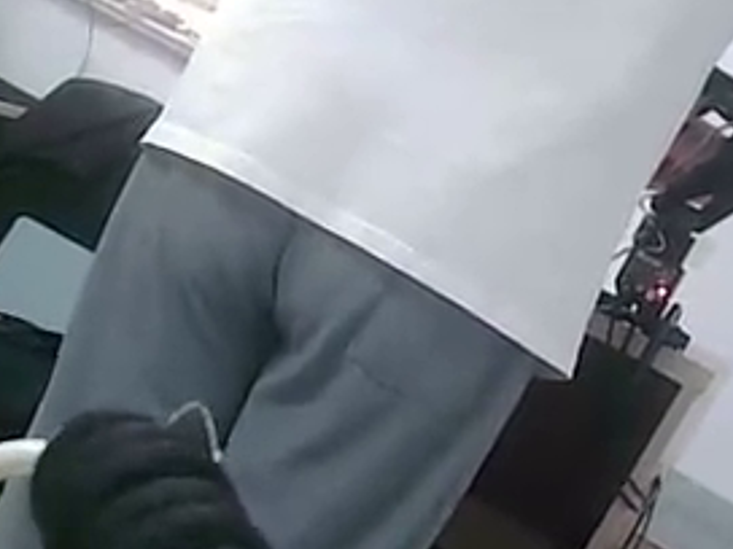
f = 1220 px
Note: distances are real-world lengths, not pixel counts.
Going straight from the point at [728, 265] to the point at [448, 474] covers 1122 mm.
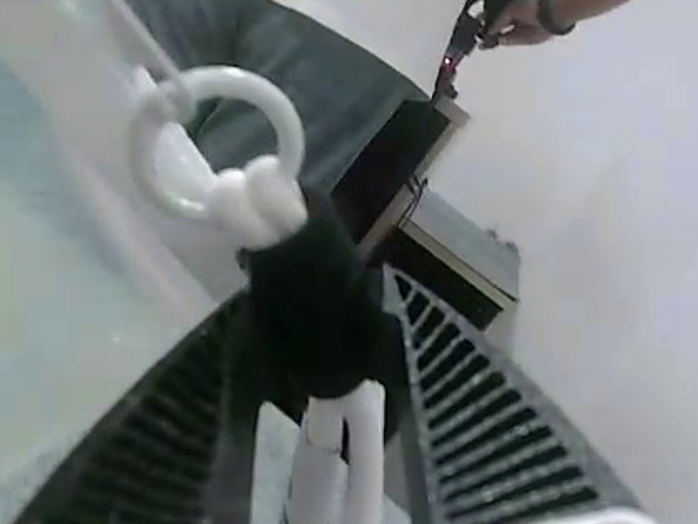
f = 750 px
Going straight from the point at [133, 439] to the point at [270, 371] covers 29 mm.
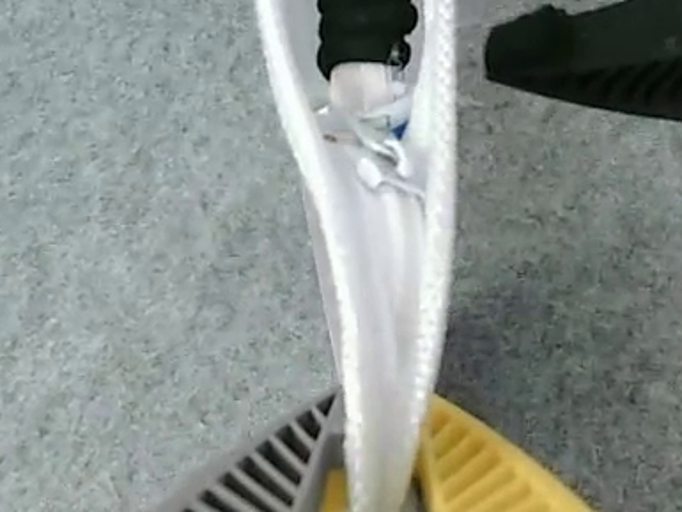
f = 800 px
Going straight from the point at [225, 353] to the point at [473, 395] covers 107 mm.
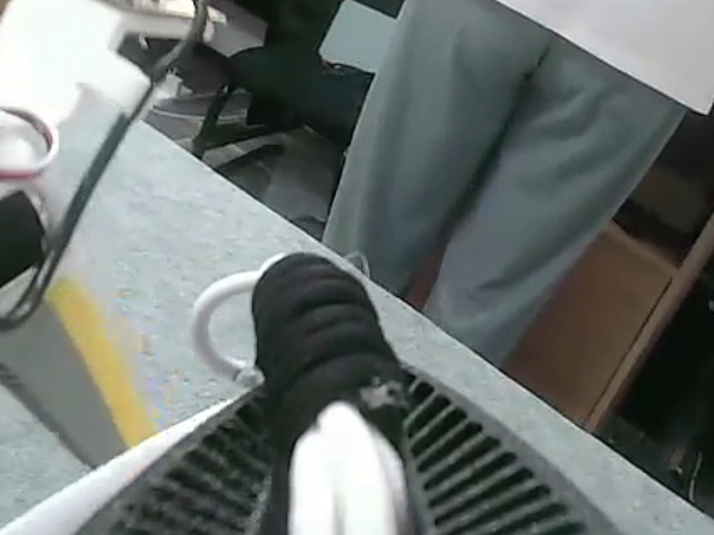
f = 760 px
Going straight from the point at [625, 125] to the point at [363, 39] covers 1023 mm.
